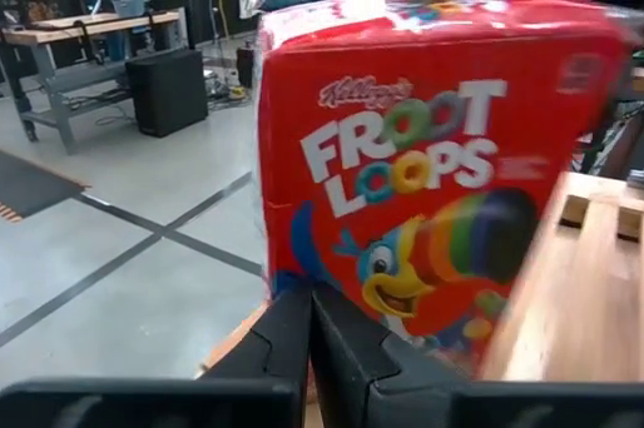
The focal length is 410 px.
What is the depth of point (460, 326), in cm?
11.6
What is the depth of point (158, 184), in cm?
235.1
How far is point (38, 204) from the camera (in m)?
2.141
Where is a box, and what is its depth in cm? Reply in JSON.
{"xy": [431, 100], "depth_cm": 8.6}
